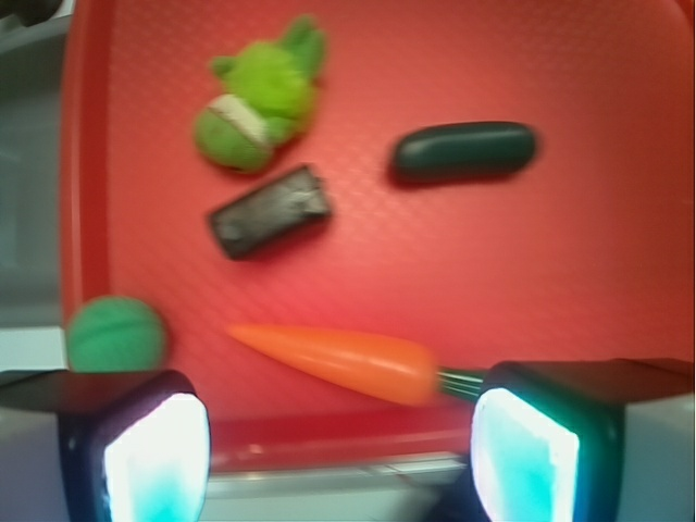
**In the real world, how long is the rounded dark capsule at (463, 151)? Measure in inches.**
2.9 in.

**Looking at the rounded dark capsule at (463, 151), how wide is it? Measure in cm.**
2.7 cm.

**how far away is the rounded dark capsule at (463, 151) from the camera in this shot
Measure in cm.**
16.8 cm.

